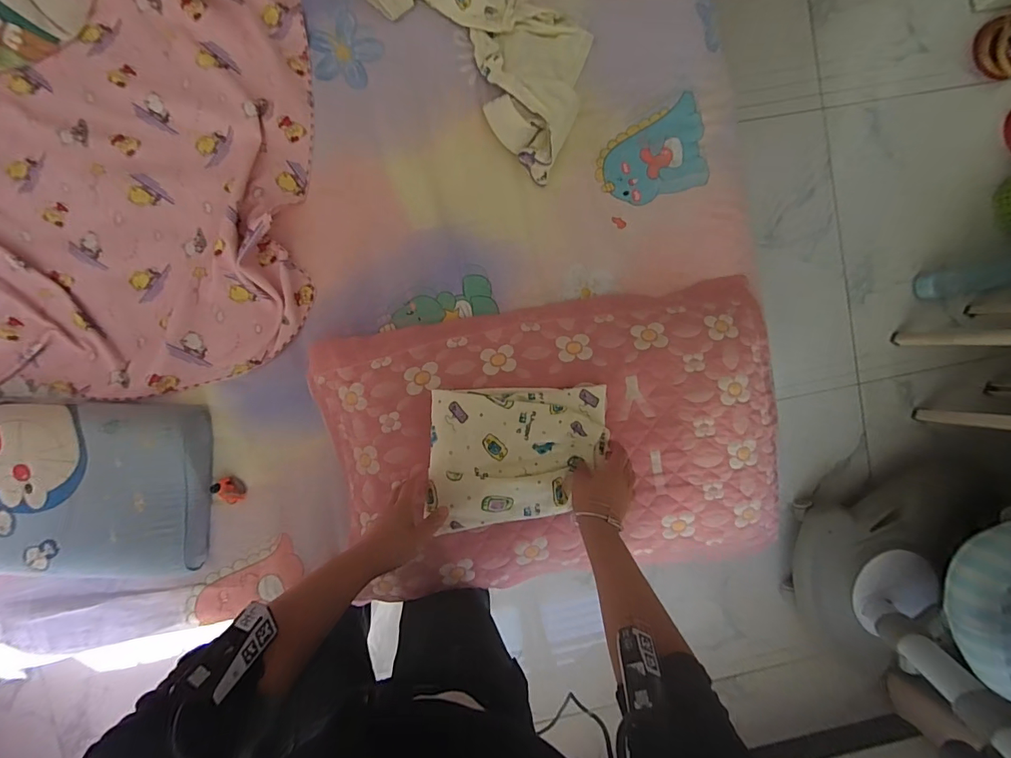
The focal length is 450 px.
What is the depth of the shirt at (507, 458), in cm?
64.2
